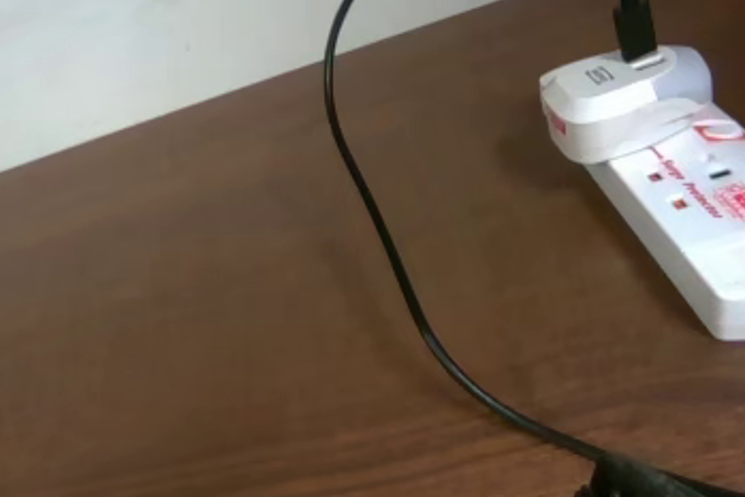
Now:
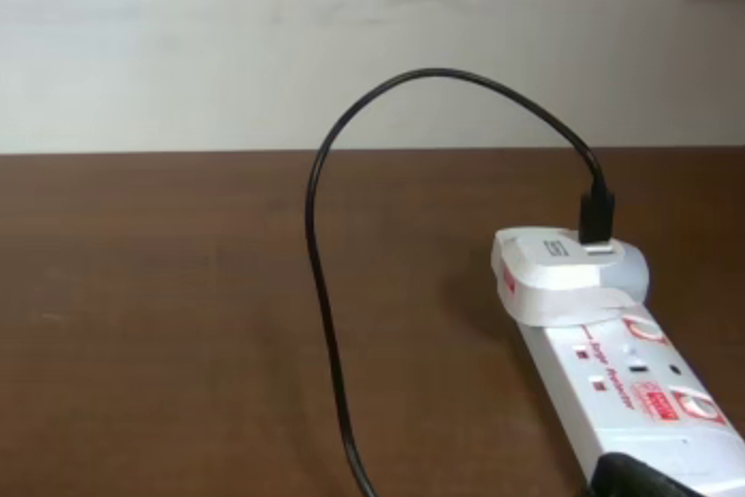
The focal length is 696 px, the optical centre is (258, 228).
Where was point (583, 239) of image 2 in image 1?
[628, 57]
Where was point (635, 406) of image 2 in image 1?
[722, 213]
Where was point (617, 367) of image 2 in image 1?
[696, 179]
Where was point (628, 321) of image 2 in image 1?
[700, 127]
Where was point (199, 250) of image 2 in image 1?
[249, 188]
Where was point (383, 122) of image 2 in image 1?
[395, 3]
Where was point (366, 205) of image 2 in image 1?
[402, 94]
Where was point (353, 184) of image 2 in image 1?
[385, 76]
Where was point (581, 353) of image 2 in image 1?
[654, 175]
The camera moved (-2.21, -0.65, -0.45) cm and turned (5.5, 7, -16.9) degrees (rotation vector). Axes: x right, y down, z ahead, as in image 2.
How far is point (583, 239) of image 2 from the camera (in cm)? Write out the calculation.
Match in image 1: (628, 57)
Lens distortion: small
Without the rotation = (628, 57) rotated by (-5.5, -7, 16.9) degrees = (544, 228)
Disparity in x = 544 - 583 = -39 px
Pixels from centre = 544 - 258 = 286 px
Depth = (focal length × move right - pixels from centre × move ahead) / disparity = (696 × (-2.21) - 286 × (-0.45)) / (-39) = (-1538.16 - (-128.7)) / (-39) = -1409.46 / (-39) = 36.1 cm
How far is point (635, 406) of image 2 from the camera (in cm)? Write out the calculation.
Match in image 1: (722, 213)
Lens distortion: small
Without the rotation = (722, 213) rotated by (-5.5, -7, 16.9) degrees = (589, 394)
Disparity in x = 589 - 635 = -46 px
Pixels from centre = 589 - 258 = 331 px
Depth = (focal length × move right - pixels from centre × move ahead) / disparity = (696 × (-2.21) - 331 × (-0.45)) / (-46) = (-1538.16 - (-148.95)) / (-46) = -1389.21 / (-46) = 30.2 cm
